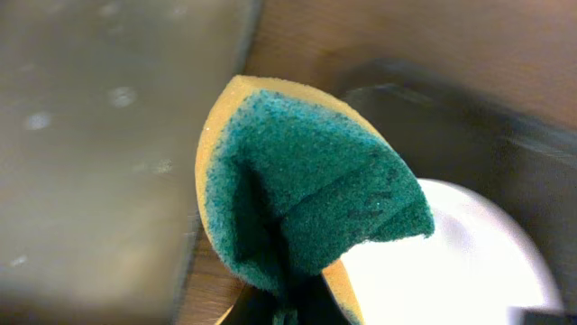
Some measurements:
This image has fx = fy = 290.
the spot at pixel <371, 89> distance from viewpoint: 8.6 in
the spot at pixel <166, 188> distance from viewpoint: 7.2 in
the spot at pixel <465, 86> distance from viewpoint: 9.1 in
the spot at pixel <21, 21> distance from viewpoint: 7.3 in
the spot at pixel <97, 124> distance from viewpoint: 7.2 in
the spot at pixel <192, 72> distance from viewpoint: 7.7 in
